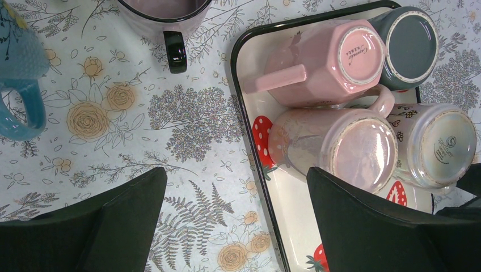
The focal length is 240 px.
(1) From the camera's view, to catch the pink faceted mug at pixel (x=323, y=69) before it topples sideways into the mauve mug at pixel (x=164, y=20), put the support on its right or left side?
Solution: left
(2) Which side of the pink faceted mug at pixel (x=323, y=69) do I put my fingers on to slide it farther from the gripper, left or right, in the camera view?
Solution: left
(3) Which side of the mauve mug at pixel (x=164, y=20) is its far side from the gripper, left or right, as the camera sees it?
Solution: left
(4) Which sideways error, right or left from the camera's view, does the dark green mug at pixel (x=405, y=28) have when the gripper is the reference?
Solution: right
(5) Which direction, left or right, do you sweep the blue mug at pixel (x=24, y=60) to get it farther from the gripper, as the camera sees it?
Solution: left
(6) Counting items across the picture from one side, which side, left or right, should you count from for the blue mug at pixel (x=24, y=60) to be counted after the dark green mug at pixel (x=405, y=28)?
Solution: right
